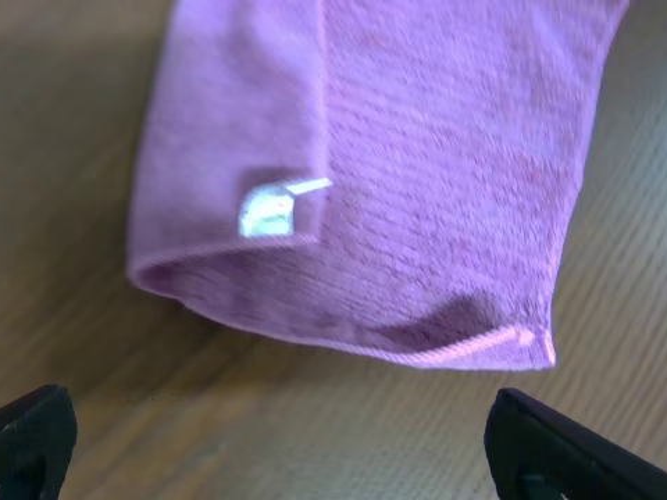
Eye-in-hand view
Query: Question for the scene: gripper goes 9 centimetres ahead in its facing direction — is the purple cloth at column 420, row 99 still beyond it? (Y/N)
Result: Y
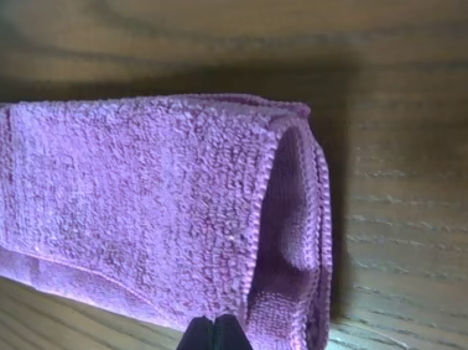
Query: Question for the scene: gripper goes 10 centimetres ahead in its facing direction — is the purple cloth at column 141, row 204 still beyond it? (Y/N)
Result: N
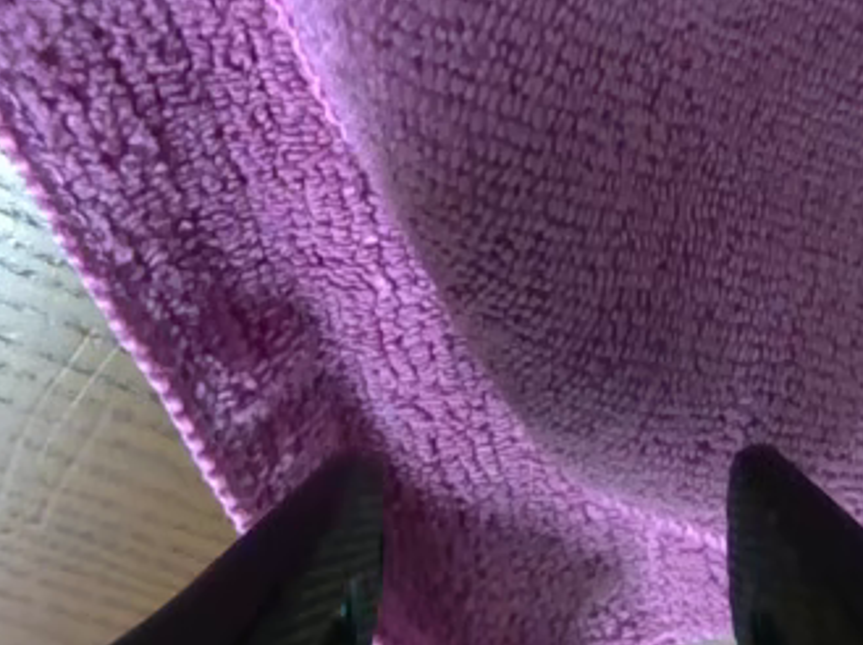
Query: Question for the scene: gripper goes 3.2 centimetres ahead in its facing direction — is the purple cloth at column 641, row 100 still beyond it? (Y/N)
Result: N
